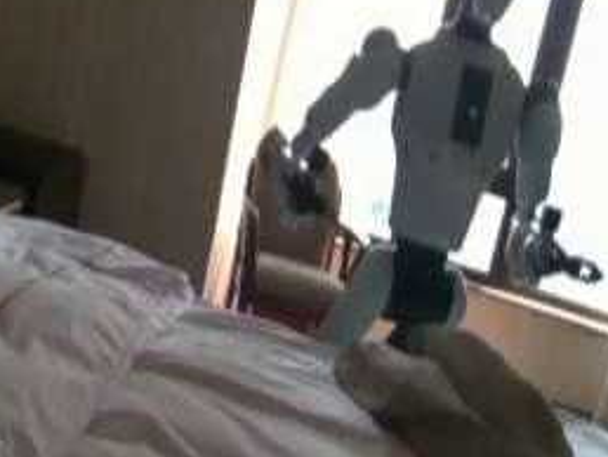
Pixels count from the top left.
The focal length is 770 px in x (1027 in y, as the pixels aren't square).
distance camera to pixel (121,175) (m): 3.505
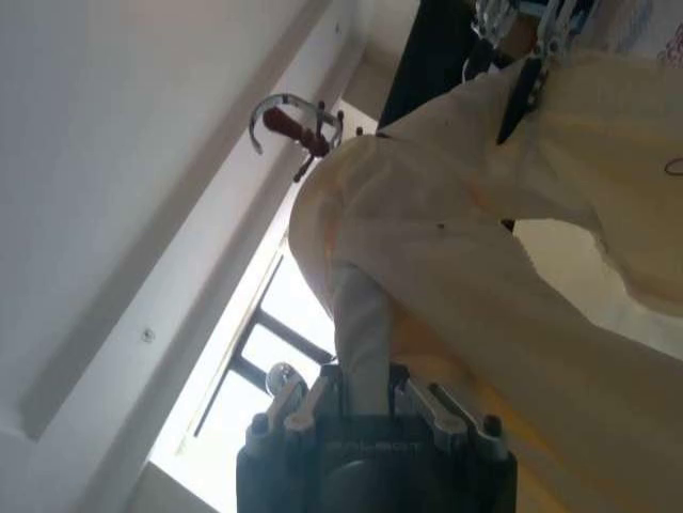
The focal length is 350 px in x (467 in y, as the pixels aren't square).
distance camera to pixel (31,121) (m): 1.533
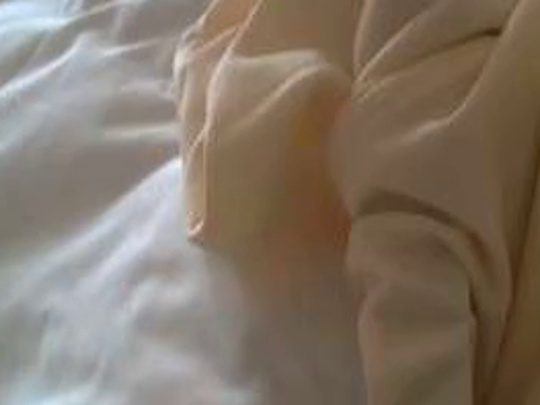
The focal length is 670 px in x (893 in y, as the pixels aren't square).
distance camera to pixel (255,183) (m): 0.227
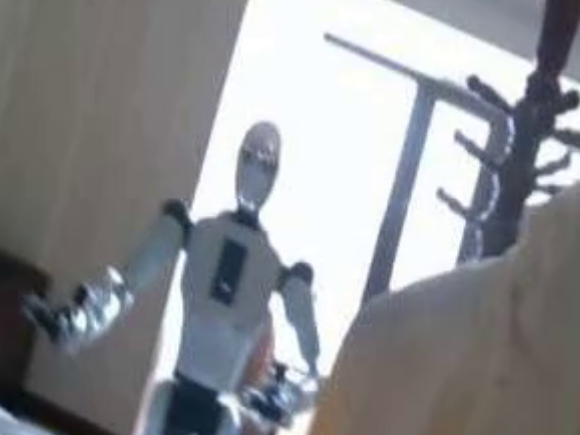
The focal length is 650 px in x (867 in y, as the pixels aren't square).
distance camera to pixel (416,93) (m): 4.842
